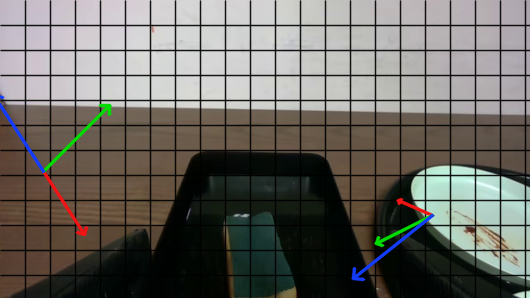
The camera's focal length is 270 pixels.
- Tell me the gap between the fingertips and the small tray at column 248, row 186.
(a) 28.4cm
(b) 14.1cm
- (a)
